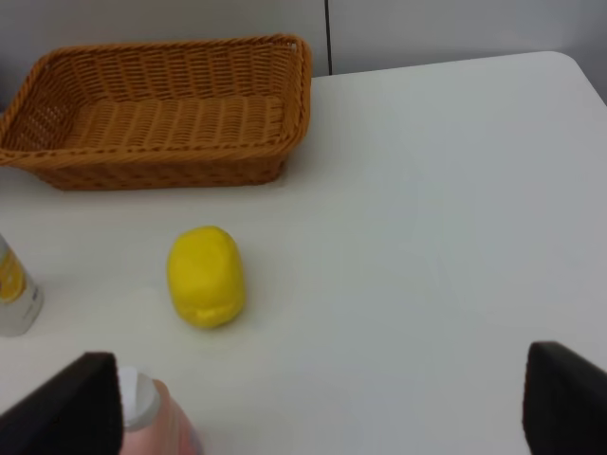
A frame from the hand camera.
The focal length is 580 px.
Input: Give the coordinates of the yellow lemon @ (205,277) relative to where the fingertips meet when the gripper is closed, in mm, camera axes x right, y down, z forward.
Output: -74, 5, 290
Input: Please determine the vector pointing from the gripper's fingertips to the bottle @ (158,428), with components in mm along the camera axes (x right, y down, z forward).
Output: -79, 75, 185
